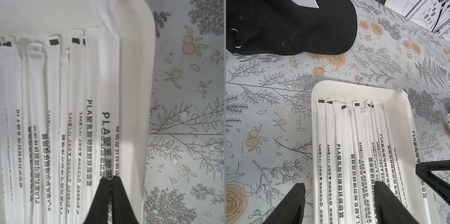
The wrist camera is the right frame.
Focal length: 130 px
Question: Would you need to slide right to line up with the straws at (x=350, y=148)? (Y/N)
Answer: Y

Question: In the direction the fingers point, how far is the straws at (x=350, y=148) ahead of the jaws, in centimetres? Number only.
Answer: 9.5

